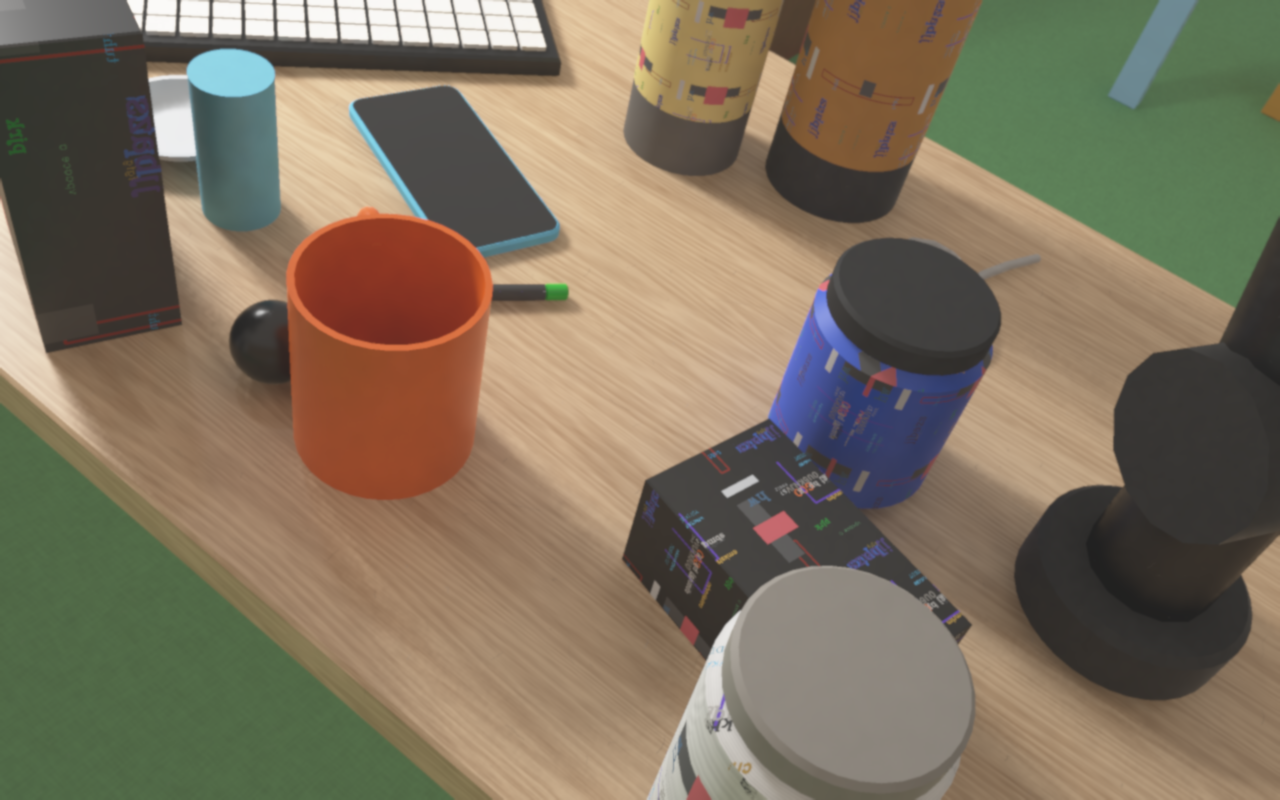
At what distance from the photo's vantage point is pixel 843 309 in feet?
1.688

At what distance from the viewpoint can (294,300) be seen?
0.473 m

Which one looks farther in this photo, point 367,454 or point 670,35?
point 670,35

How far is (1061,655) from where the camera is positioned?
535mm

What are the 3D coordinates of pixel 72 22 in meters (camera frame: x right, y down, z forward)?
(-0.220, -0.146, 0.460)

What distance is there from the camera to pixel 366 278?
53.8 cm

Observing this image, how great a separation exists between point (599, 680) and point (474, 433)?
13.4 cm

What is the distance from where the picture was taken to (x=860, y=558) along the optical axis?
1.588 feet

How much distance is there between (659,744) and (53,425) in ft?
1.004

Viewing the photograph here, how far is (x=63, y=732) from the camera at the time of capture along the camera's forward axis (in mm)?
1195

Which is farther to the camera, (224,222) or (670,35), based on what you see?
(670,35)

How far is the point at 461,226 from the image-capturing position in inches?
25.84

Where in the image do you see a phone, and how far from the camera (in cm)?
(453, 168), 68.9 cm

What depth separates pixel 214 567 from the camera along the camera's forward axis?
50.5cm

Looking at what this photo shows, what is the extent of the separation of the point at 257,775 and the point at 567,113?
31.18 inches

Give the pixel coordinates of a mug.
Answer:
[379, 391]

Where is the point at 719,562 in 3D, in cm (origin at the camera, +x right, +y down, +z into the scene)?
(3.1, 6.4, 47.0)

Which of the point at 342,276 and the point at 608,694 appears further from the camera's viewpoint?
the point at 342,276

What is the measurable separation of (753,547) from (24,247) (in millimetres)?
334
